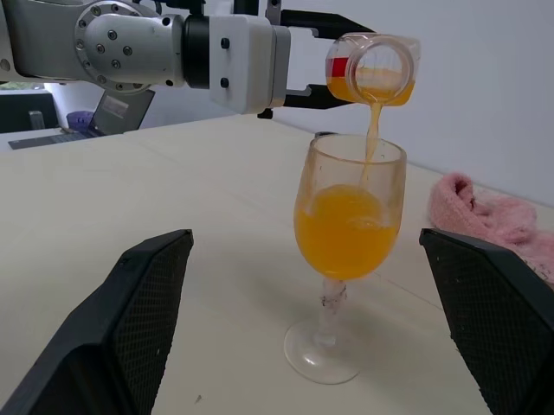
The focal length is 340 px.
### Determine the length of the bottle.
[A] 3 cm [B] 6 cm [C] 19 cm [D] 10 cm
[B]

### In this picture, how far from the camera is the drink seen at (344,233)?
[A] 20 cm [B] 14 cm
[A]

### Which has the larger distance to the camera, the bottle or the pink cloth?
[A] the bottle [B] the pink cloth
[B]

